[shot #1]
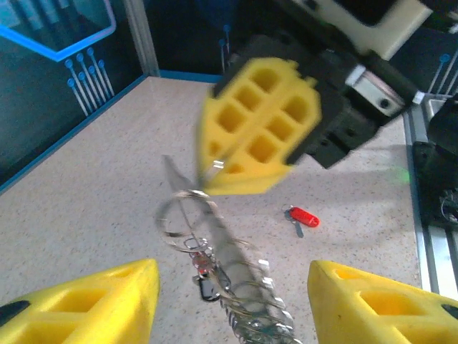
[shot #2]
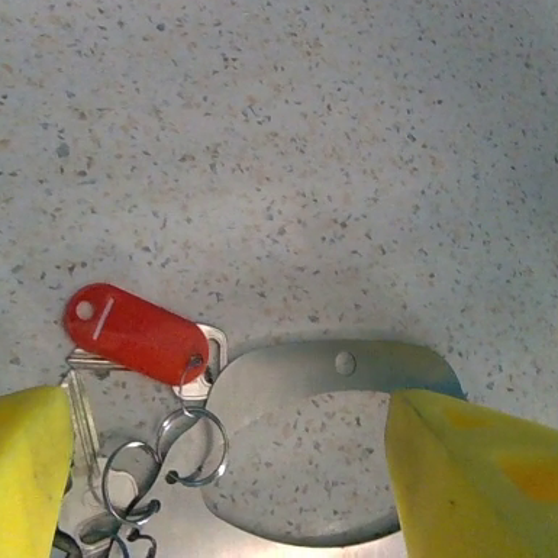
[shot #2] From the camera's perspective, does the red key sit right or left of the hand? left
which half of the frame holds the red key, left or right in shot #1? right
